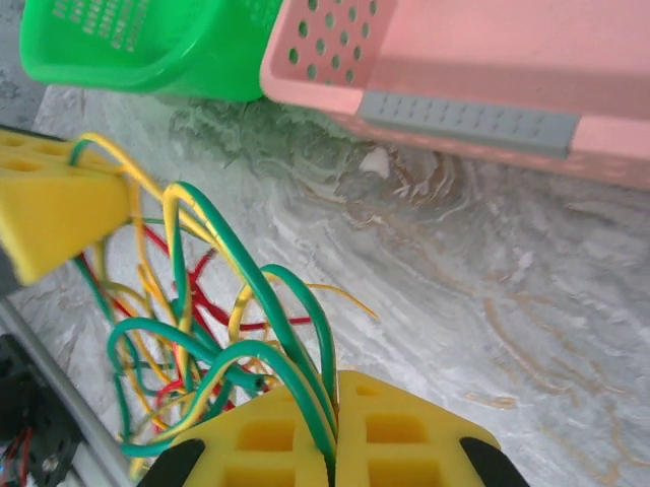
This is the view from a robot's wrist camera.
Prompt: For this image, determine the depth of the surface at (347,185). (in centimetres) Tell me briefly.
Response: 25.8cm.

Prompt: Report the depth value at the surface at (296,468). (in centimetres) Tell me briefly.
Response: 5.7cm.

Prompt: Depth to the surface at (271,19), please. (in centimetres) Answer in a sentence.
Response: I'd say 25.8cm.

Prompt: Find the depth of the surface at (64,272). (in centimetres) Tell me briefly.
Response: Somewhere near 42.7cm.

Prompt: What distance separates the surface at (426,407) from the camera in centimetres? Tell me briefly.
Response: Roughly 7.3cm from the viewpoint.

